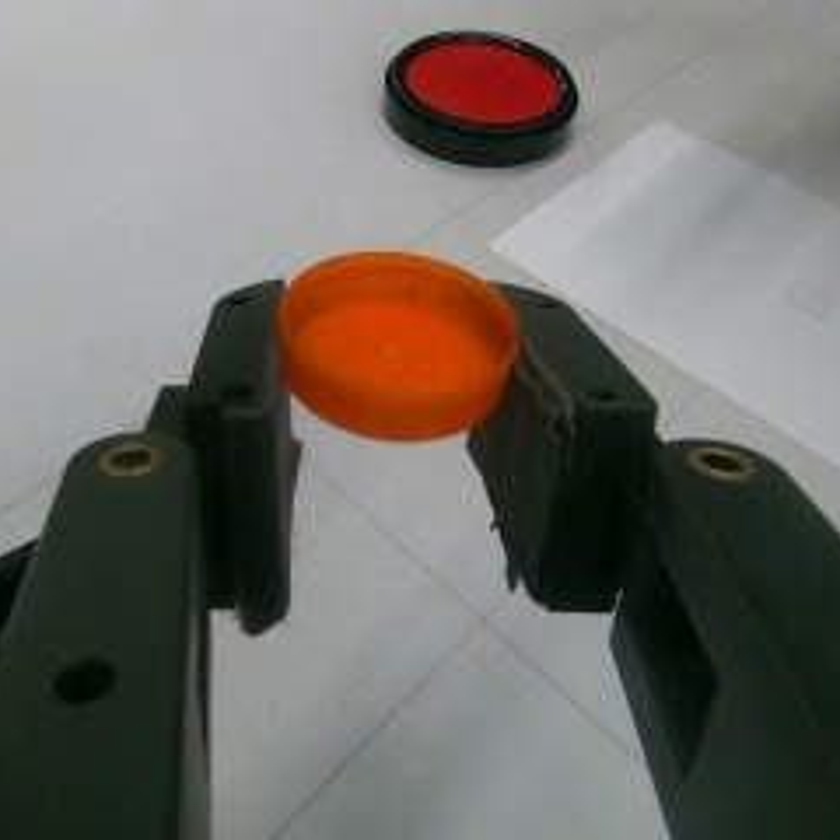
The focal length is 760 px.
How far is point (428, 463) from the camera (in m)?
0.186
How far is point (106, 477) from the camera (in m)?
0.076
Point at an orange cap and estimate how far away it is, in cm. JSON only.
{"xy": [397, 344], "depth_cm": 10.6}
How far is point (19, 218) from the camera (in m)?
0.233
